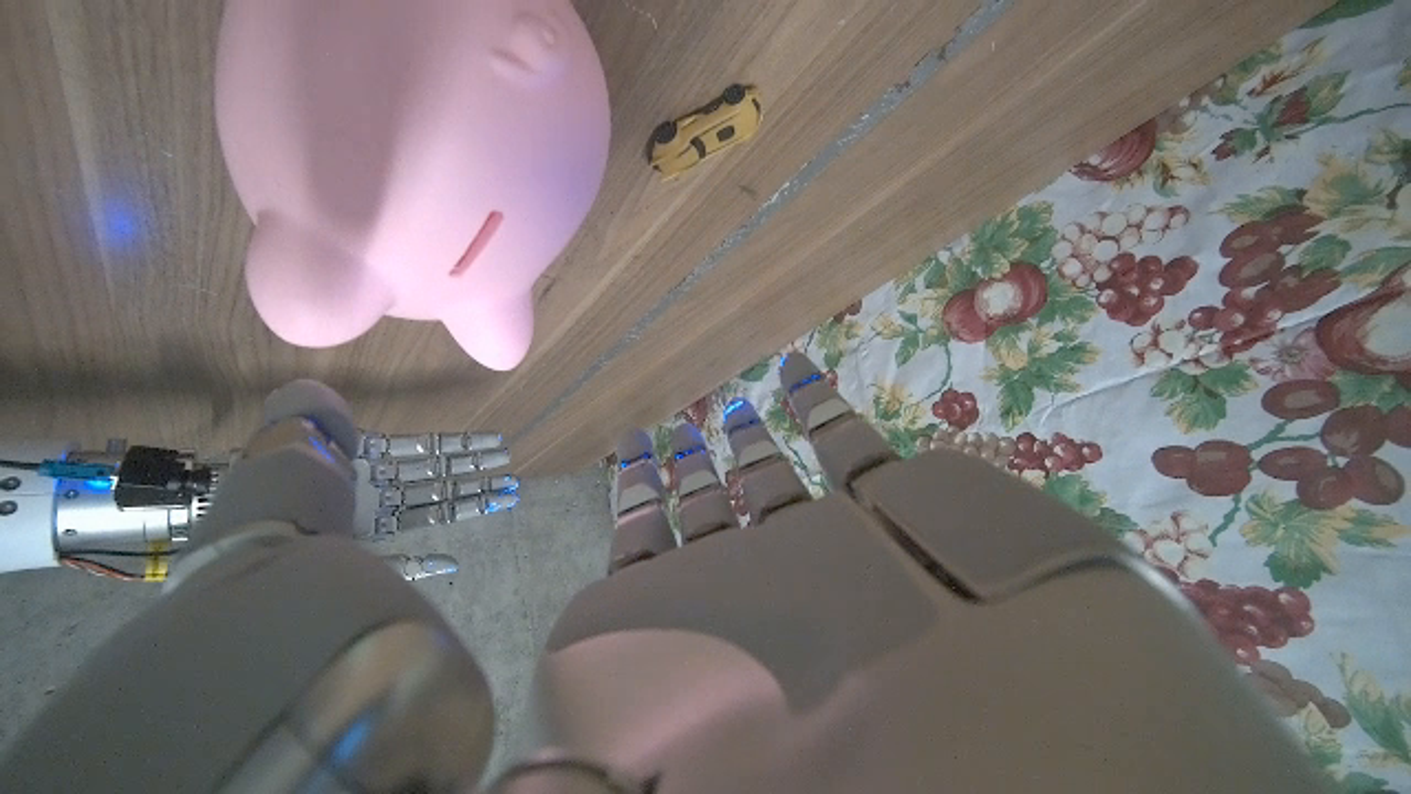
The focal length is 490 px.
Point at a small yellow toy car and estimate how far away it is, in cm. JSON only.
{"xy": [704, 126], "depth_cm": 28.4}
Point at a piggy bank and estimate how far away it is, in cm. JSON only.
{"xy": [419, 166], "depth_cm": 14.6}
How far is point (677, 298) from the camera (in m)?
0.489
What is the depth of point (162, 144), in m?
0.224
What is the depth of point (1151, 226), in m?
0.422
